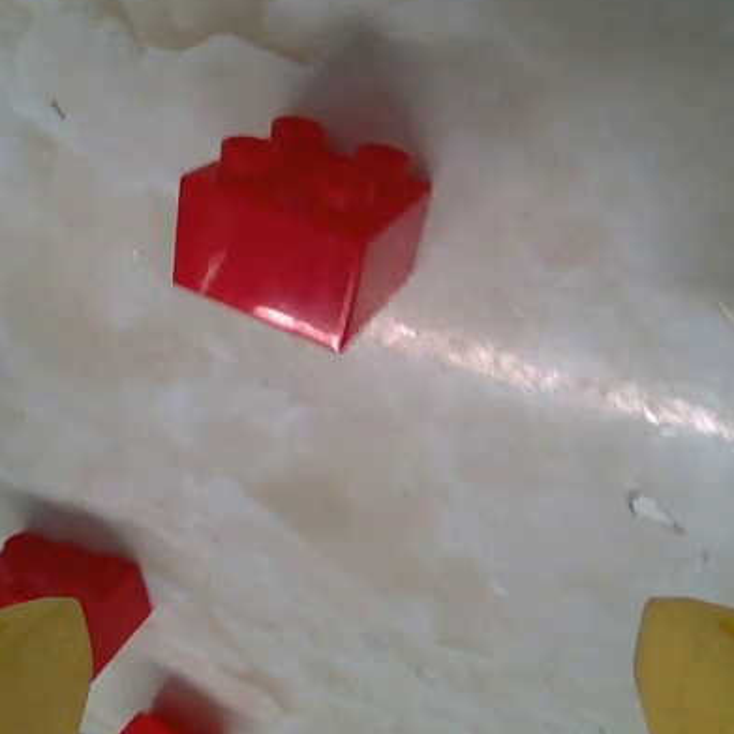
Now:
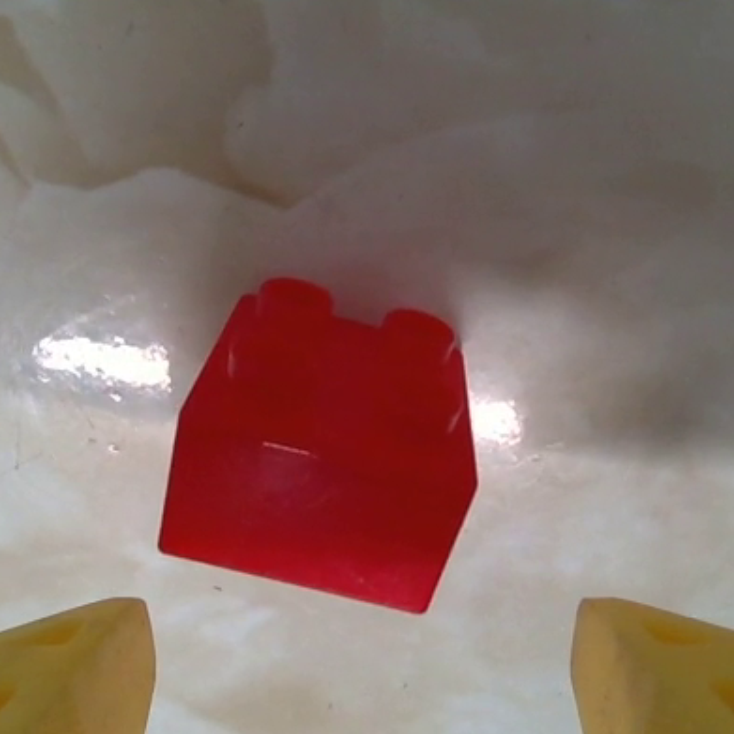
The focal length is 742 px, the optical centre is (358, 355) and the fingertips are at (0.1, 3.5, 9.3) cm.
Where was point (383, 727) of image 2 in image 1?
[389, 530]
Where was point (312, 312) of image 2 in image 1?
[311, 141]
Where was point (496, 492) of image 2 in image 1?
[460, 312]
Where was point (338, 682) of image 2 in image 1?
[354, 481]
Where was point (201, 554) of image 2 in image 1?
[195, 283]
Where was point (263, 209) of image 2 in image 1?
[291, 66]
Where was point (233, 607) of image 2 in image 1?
[276, 403]
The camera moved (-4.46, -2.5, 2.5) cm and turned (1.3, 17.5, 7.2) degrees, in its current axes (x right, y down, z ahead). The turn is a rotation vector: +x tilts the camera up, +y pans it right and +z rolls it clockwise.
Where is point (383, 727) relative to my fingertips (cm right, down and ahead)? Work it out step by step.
Match in image 1: (389, 530)
Lens distortion: small
With the camera's turn undone = (389, 530) rotated by (-1.3, -17.5, -7.2) degrees = (182, 563)
Disparity in x = 182 − 383 = -201 px
Pixels from centre = 182 − 358 = -176 px
Depth = (focal length × move right − pixels from centre × move ahead) / disparity = (742 × (-4.46) − (-176) × 2.5) / (-201) = (-3309.32 − (-440)) / (-201) = -2869.32 / (-201) = 14.3 cm
Right of the camera = (x − centre x) × depth / focal length = (383 − 358) × 14.3 / 742 = 0.5 cm
Down from the camera = (y − centre y) × depth / focal length = (727 − 355) × 14.3 / 742 = 7.2 cm
Offset = (right, down, depth) − fingertips = (0.5, 7.2, 14.3) − (0.1, 3.5, 9.3) = (0.4, 3.7, 5.0) cm
Would closing now pinch that exact spot? no
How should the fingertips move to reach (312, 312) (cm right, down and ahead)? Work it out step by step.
Match in image 1: (311, 141)
Lens distortion: small
With the camera's turn undone = (311, 141) rotated by (-1.3, -17.5, -7.2) degrees = (45, 167)
Disparity in x = 45 − 312 = -267 px
Pixels from centre = 45 − 358 = -313 px
Depth = (focal length × move right − pixels from centre × move ahead) / disparity = (742 × (-4.46) − (-313) × 2.5) / (-267) = (-3309.32 − (-782.5)) / (-267) = -2526.82 / (-267) = 9.5 cm
Right of the camera = (x − centre x) × depth / focal length = (312 − 358) × 9.5 / 742 = -0.6 cm
Down from the camera = (y − centre y) × depth / focal length = (312 − 355) × 9.5 / 742 = -0.6 cm
Offset = (right, down, depth) − fingertips = (-0.6, -0.6, 9.5) − (0.1, 3.5, 9.3) = (-0.7, -4.1, 0.2) cm
Would closing now pinch that exact spot? no
